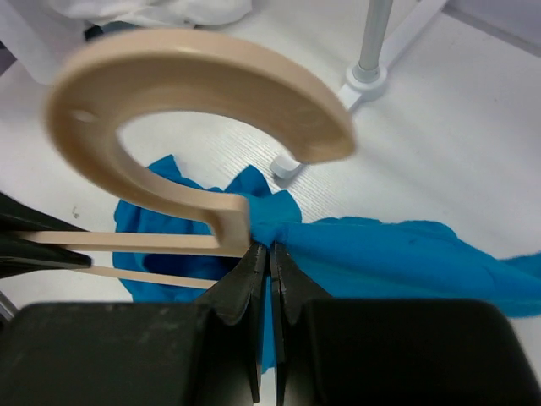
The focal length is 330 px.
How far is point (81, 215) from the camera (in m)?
0.46
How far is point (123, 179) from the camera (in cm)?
9.7
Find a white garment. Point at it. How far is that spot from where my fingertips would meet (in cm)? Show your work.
Where the fingertips would meet: pixel (267, 248), depth ≈ 14.9 cm
White garment: pixel (145, 13), depth ≈ 46.7 cm
Ahead = object depth − fingertip depth = 46.7 − 14.9 = 31.8 cm
Right of the fingertips ≈ -17.3 cm
Down from the fingertips ≈ -28.8 cm
Total distance = √(ahead² + right² + down²) = √(31.8² + (-17.3)² + (-28.8)²) = 46.3 cm
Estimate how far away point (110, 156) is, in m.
0.09
